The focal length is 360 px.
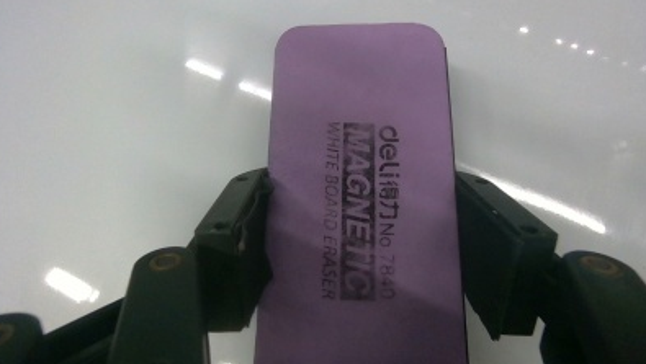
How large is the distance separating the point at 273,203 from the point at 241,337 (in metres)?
0.054

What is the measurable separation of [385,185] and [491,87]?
7.6 centimetres

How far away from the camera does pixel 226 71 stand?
0.450 ft

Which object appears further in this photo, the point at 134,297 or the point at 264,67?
the point at 264,67

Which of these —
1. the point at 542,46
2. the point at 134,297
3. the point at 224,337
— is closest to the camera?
the point at 134,297

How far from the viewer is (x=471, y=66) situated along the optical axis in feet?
0.436

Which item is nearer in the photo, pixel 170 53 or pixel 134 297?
pixel 134 297

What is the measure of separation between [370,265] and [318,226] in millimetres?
15

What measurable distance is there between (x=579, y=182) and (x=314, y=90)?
98 mm

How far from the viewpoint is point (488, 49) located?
0.440ft

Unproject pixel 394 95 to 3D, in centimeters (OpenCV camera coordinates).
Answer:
(1.8, -2.2, 8.8)

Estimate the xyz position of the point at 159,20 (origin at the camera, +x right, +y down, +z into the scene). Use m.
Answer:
(-0.067, -0.066, 0.144)

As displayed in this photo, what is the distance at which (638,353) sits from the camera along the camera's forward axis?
0.047 m

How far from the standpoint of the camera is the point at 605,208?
0.390 feet

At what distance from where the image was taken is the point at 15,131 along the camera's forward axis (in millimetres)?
135

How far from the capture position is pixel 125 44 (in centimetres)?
14.2

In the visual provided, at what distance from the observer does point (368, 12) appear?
0.140 m
